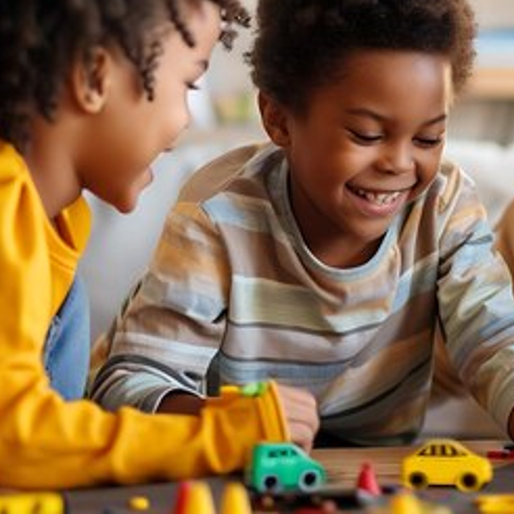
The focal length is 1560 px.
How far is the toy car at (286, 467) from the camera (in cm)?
124.1
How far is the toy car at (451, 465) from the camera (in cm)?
129.5
